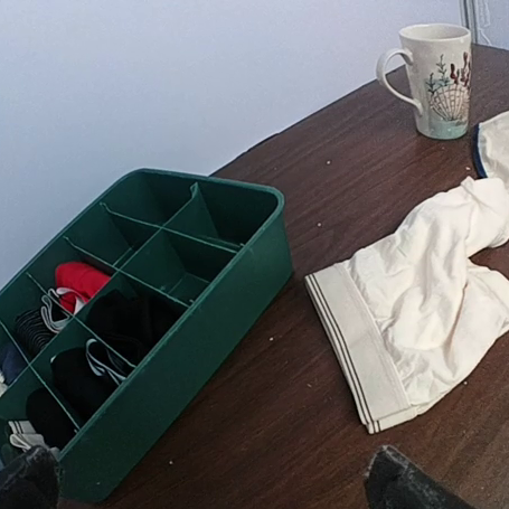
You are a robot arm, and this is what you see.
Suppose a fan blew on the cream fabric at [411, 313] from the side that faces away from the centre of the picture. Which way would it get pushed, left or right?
Left
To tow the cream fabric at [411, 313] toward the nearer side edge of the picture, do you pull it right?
Yes
